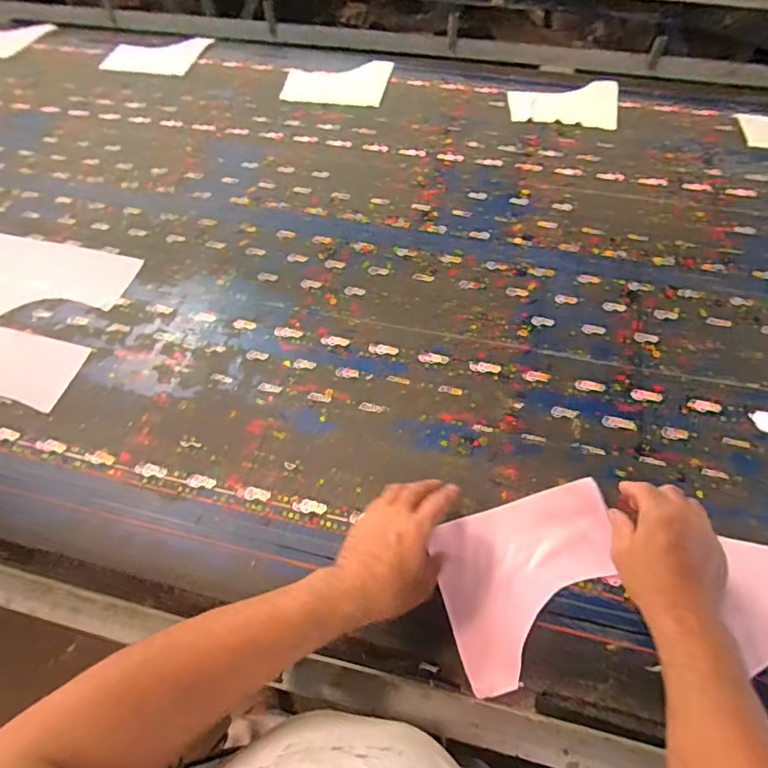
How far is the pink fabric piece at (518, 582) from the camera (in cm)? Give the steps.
Endpoints: (448, 620), (614, 565)
Physical size ≈ 20.3 cm
Size in the image = √((614 - 448)² + (620 - 565)²) = 175 px
Focal length ≈ 470 px
Distance from the camera = focal length · physical size / size in the image = 470 · 20.3 / 175 = 54.5 cm
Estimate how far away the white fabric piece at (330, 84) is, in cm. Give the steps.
Endpoints: (285, 80), (387, 84)
Physical size ≈ 23.5 cm
Size in the image = √((387 - 285)² + (84 - 80)²) = 102 px
Distance from the camera = focal length · physical size / size in the image = 470 · 23.5 / 102 = 108.3 cm
